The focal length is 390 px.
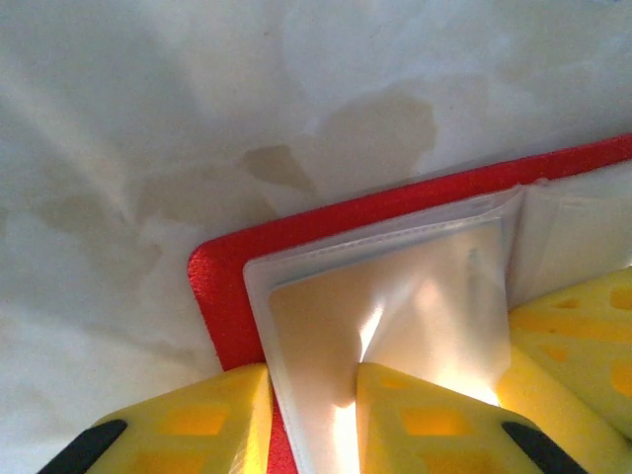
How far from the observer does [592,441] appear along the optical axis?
0.068 metres

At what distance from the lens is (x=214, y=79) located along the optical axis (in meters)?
0.065

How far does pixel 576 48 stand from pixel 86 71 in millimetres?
95

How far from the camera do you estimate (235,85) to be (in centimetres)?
6.6

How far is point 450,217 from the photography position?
0.279 ft

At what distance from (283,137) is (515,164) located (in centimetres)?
5.4

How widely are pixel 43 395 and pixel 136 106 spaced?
6.3 cm

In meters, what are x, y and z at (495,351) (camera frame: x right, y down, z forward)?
(0.047, 0.028, 0.098)

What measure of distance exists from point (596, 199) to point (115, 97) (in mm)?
107

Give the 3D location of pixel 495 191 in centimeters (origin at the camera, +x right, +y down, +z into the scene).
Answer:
(4.2, -1.1, 8.7)

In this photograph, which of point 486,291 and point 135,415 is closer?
point 135,415

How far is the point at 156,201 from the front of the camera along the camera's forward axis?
7.1cm

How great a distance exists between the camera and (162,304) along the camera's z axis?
0.260 ft

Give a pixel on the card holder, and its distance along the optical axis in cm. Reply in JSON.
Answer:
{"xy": [219, 297], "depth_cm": 8.0}

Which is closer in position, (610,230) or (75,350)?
(75,350)

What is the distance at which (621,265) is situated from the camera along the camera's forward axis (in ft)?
0.342

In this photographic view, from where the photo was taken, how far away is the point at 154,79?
0.206ft
